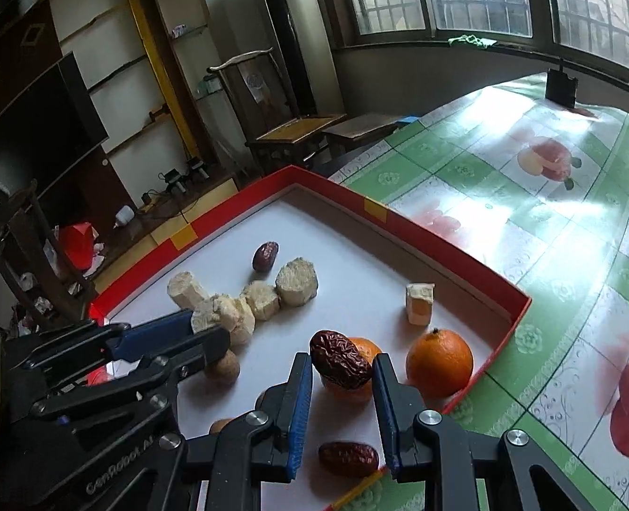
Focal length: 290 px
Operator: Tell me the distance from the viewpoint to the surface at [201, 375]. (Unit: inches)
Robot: 6.7
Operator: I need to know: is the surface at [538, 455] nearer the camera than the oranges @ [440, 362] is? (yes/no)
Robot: yes
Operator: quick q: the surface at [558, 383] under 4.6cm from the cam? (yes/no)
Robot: no
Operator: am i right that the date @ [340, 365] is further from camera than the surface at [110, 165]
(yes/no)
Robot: no
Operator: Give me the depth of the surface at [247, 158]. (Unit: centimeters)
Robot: 178.3
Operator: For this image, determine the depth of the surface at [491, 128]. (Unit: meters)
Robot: 0.294
